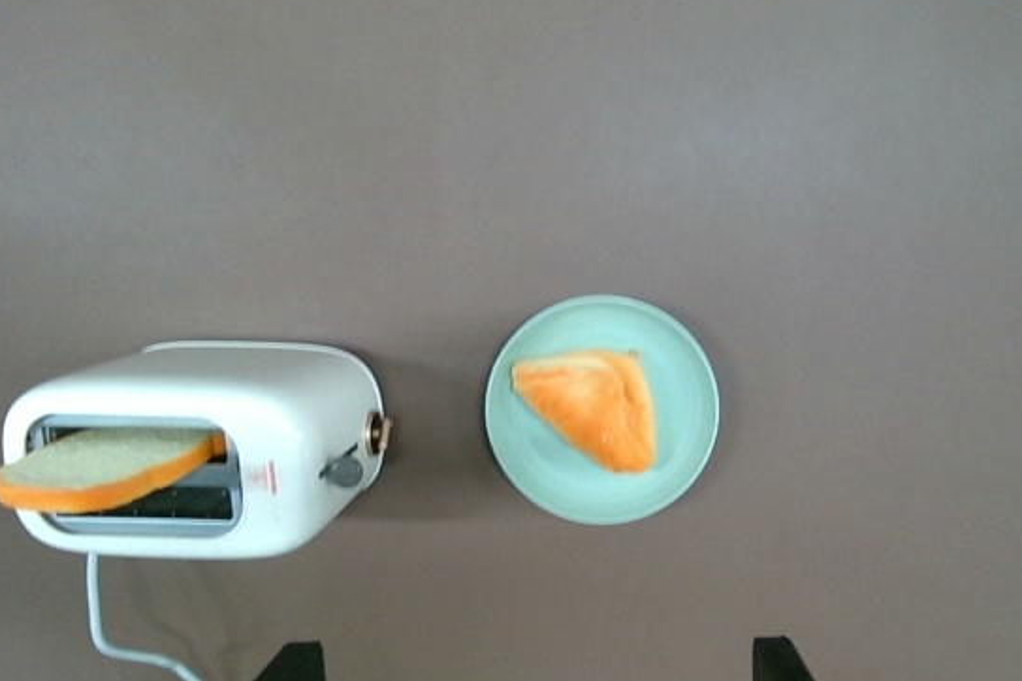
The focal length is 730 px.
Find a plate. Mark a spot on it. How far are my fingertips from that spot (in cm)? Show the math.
Where the fingertips would meet: pixel (546, 632), depth ≈ 15.5 cm
Plate: pixel (548, 471), depth ≈ 64.9 cm
Ahead = object depth - fingertip depth = 64.9 - 15.5 = 49.4 cm
Right of the fingertips ≈ -2.9 cm
Down from the fingertips ≈ 2.5 cm
Distance = √(ahead² + right² + down²) = √(49.4² + (-2.9)² + 2.5²) = 49.5 cm
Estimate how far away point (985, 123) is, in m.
0.583
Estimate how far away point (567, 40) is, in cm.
58.0
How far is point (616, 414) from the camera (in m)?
0.603
